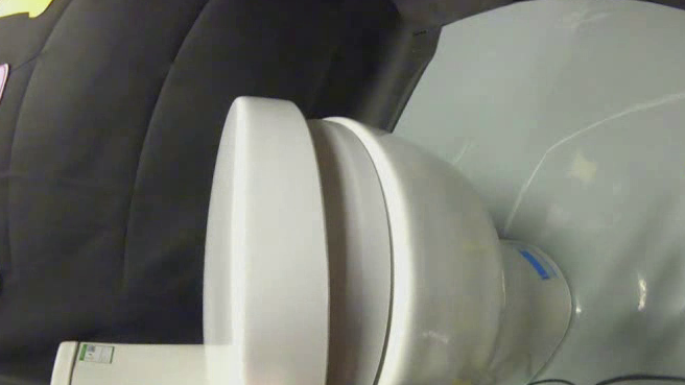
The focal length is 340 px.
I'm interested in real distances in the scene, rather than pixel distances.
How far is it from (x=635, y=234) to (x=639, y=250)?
0.085 feet

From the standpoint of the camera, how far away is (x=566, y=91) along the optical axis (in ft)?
1.487

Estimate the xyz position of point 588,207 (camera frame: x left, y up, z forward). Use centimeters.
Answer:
(-34.4, -0.2, 39.6)

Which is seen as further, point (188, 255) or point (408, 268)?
point (188, 255)

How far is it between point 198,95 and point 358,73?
0.371 m

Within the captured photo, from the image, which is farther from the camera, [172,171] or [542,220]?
[172,171]

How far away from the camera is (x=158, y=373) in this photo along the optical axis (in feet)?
1.253

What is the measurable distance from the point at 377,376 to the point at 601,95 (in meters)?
0.548

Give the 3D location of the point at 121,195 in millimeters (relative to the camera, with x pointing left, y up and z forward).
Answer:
(509, 23, 680)

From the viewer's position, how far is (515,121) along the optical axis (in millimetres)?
533

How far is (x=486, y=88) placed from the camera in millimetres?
600

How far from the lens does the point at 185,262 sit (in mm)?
816

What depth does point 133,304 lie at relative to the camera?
31.16 inches

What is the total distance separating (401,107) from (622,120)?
553 millimetres

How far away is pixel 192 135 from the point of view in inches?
27.61

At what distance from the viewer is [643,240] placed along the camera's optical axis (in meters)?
0.312

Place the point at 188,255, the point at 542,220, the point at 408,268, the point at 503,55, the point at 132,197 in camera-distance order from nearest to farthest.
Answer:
the point at 408,268 < the point at 542,220 < the point at 503,55 < the point at 132,197 < the point at 188,255

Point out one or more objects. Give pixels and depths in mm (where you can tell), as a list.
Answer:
- bowl (440,274)
- pale glossy floor (648,222)
- seat (356,274): 131 mm
